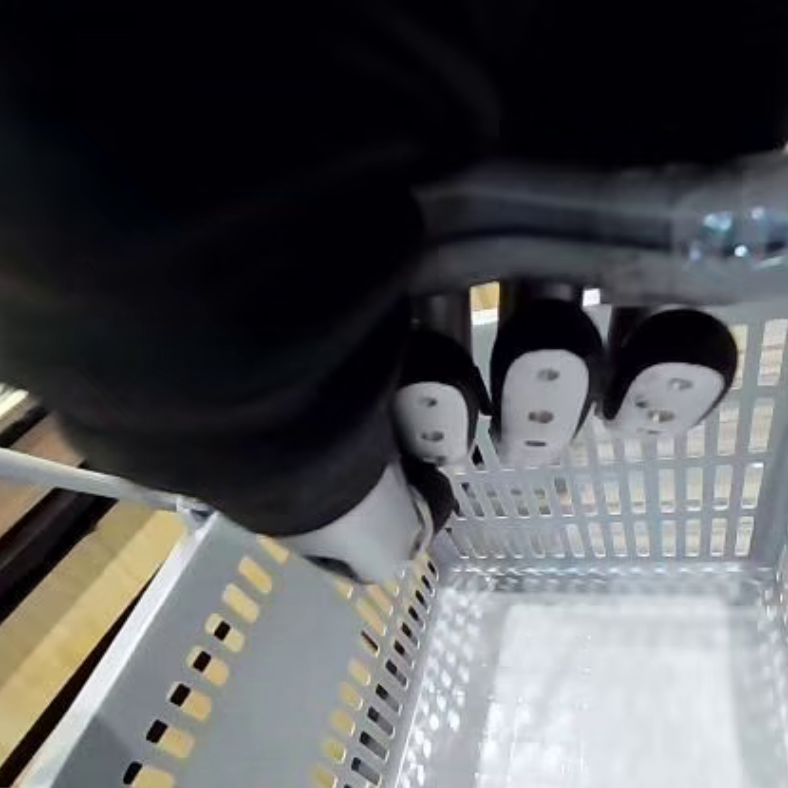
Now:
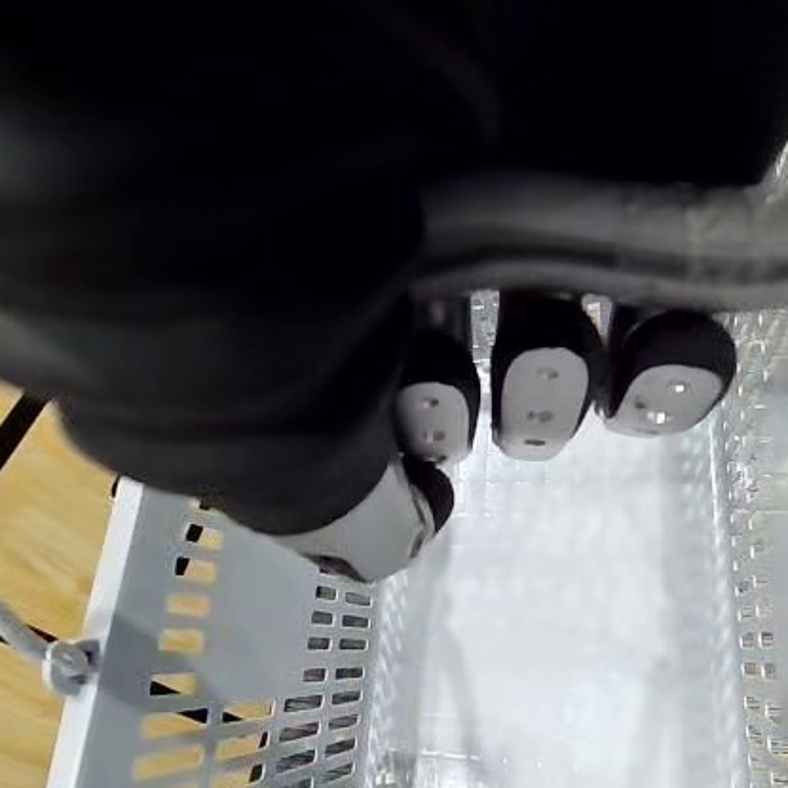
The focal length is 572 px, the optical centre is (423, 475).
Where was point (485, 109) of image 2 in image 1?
on the gripper
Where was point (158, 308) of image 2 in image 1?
on the gripper
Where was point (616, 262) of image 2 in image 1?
on the gripper
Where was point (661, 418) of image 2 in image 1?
on the gripper
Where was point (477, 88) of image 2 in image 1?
on the gripper
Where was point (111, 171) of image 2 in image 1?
on the gripper
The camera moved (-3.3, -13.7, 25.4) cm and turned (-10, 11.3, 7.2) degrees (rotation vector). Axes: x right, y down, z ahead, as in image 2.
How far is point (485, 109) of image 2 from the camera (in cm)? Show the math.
Match in image 1: it moves with the camera, so can't triangulate
Depth by eye ~ 5.8 cm
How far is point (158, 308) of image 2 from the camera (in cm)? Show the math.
Match in image 1: it moves with the camera, so can't triangulate
Depth by eye ~ 5.0 cm
